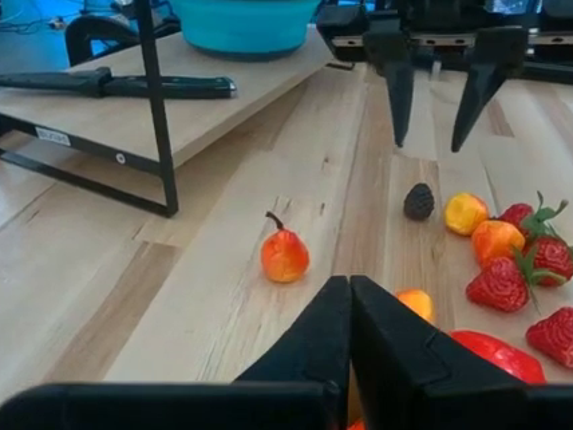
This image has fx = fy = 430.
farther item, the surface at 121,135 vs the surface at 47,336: surface at 121,135
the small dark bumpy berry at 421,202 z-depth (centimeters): 32
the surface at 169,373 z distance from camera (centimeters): 22
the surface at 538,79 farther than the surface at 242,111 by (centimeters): 24
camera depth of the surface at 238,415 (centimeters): 3
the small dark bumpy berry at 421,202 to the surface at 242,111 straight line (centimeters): 17
